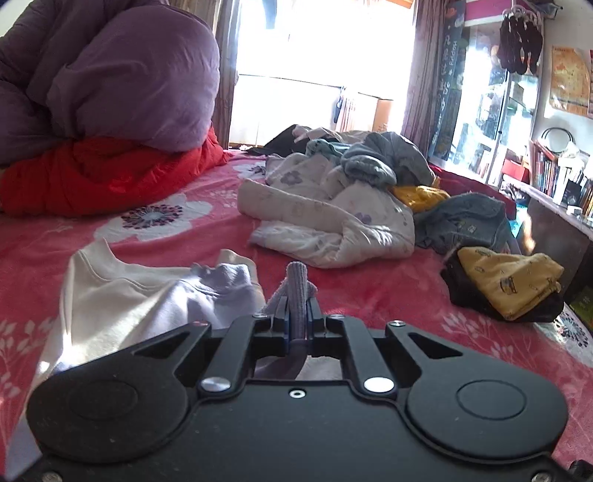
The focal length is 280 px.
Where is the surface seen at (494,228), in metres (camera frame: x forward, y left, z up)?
(0.490, -0.428, 0.023)

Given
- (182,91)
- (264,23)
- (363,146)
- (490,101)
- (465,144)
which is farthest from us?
(264,23)

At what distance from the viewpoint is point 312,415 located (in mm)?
51

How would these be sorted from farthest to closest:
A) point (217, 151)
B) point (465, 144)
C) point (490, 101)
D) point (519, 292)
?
point (465, 144)
point (490, 101)
point (217, 151)
point (519, 292)

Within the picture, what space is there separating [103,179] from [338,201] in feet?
1.52

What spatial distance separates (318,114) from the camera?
10.447 ft

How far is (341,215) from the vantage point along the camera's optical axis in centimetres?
43.4

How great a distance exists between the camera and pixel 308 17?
254.7cm

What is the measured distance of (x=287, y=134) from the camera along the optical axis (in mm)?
1106

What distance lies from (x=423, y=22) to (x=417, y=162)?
1963 millimetres

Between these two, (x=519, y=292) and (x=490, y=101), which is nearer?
(x=519, y=292)

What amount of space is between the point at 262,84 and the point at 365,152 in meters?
2.88

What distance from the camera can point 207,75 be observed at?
1.820 ft

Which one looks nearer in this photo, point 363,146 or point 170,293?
point 170,293

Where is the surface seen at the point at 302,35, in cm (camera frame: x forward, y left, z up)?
(267.1, -5.6, 245.0)

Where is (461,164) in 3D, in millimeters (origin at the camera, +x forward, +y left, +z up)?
(1672, -1168, 533)

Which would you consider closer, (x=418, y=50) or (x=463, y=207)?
(x=463, y=207)

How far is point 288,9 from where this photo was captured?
97.49 inches

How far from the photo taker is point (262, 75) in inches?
112.18

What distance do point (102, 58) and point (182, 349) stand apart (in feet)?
1.88

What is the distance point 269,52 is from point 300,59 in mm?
381

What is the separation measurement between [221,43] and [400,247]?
200.4 cm

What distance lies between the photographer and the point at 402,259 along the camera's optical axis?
0.43 m
